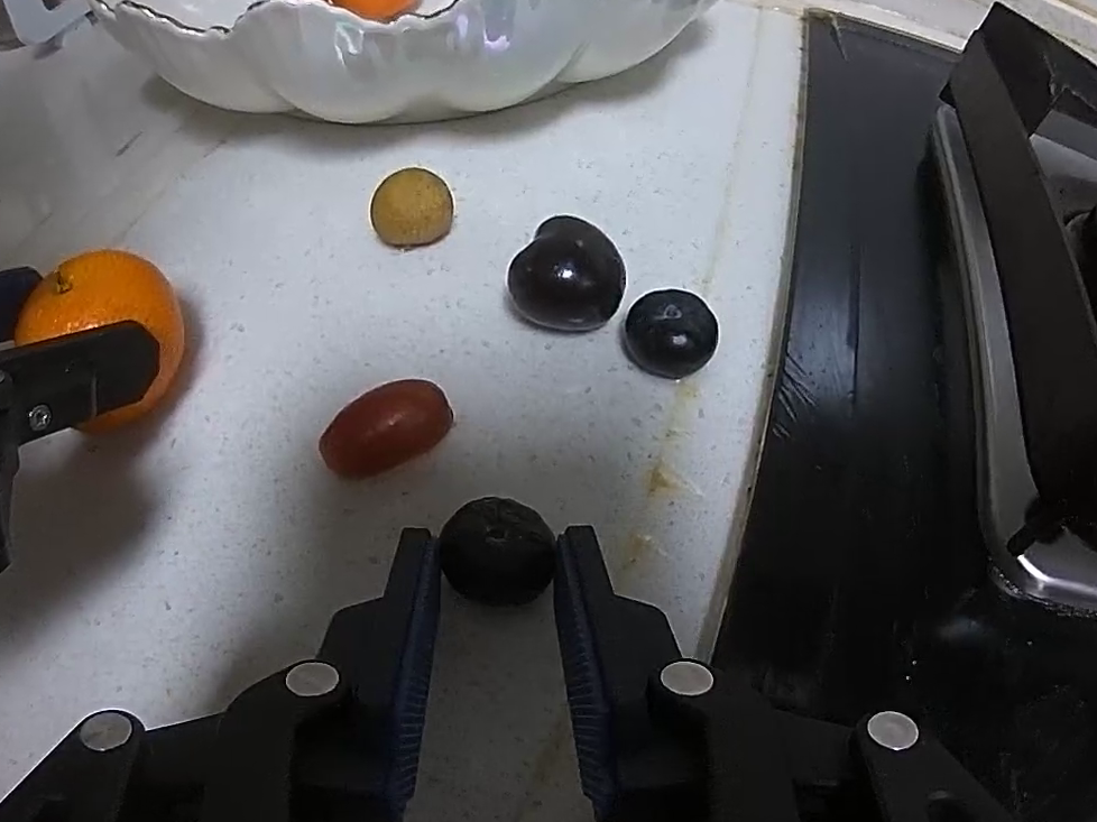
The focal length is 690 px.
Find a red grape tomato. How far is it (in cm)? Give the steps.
Pixel: (387, 423)
Endpoints: (322, 458), (447, 398)
Size in the image = √((447 − 322)² + (458 − 398)²) = 139 px
Real size ≈ 3.0 cm
Depth = focal length × real size ÷ size in the image = 690 × 3.0 ÷ 139 = 14.9 cm
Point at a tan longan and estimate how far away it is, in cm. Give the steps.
Pixel: (412, 206)
Endpoints: (369, 209), (454, 209)
Size in the image = 454 − 369 = 85 px
Real size ≈ 2.4 cm
Depth = focal length × real size ÷ size in the image = 690 × 2.4 ÷ 85 = 19.5 cm
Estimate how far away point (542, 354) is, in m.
0.170
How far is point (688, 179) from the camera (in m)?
0.213
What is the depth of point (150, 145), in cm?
25.2
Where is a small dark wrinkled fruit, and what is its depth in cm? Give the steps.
Pixel: (497, 551)
Endpoints: (498, 497), (498, 607)
Size in the image = 607 − 497 = 110 px
Real size ≈ 2.1 cm
Depth = focal length × real size ÷ size in the image = 690 × 2.1 ÷ 110 = 13.2 cm
